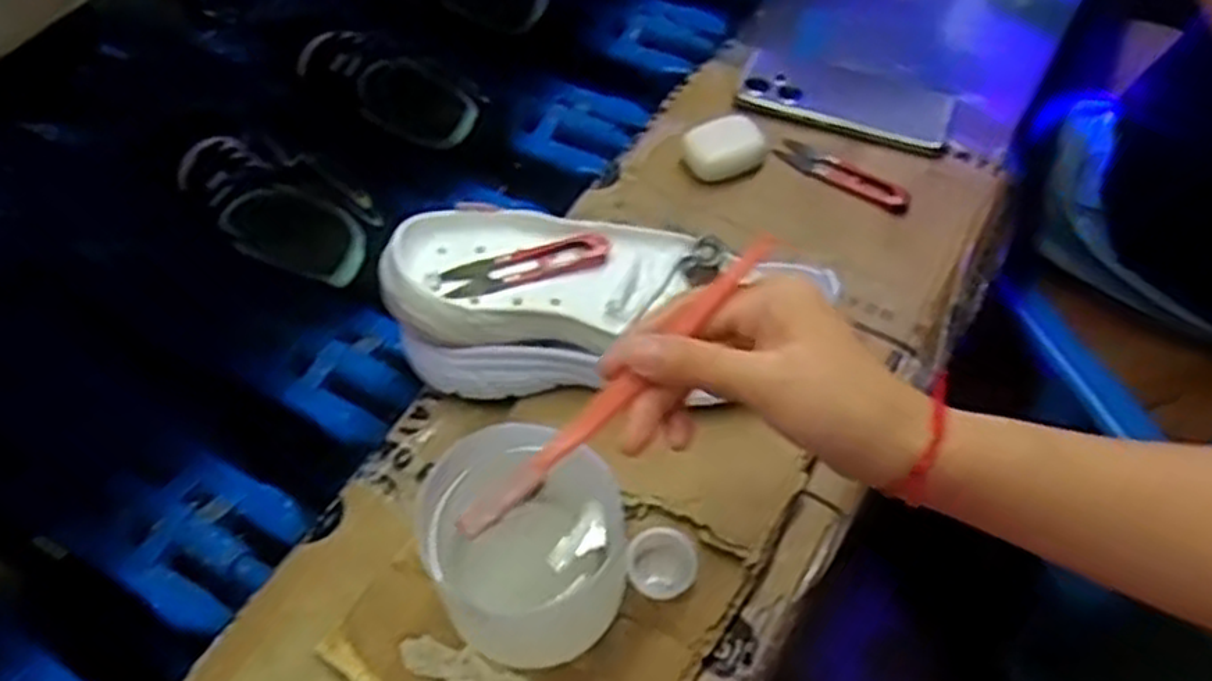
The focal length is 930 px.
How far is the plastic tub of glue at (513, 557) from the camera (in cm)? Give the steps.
Edges: (521, 422), (521, 670)
Real size ≈ 12.1 cm
Apparent size = 670 - 422 = 248 px
Distance from the camera = focal length * real size / apparent size = 930 * 12.1 / 248 = 45.4 cm
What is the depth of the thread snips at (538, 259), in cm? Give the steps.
Edges: (440, 285), (609, 243)
Real size ≈ 10.1 cm
Apparent size = sqrt((609 - 440)^2 + (285 - 243)^2) = 174 px
Distance from the camera = focal length * real size / apparent size = 930 * 10.1 / 174 = 54.0 cm
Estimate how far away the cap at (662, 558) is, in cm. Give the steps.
Edges: (662, 526), (662, 601)
Real size ≈ 3.9 cm
Apparent size = 601 - 526 = 75 px
Distance from the camera = focal length * real size / apparent size = 930 * 3.9 / 75 = 48.4 cm
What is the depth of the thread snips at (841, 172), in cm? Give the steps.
Edges: (773, 148), (908, 208)
Real size ≈ 10.6 cm
Apparent size = sqrt((908 - 773)^2 + (208 - 148)^2) = 148 px
Distance from the camera = focal length * real size / apparent size = 930 * 10.6 / 148 = 66.6 cm
